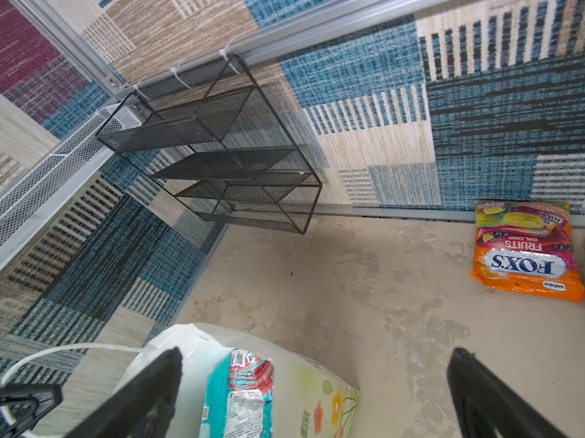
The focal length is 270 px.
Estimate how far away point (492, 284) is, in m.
0.41
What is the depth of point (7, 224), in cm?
47.8
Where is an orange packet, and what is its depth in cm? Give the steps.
Position in the image: (524, 246)
Edges: (527, 293), (532, 202)
Apparent size = √((532 − 527)² + (293 − 202)²) = 91 px
Real size ≈ 14.6 cm
Depth = focal length × real size / apparent size = 270 × 14.6 / 91 = 43.3 cm
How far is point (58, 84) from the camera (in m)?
0.55
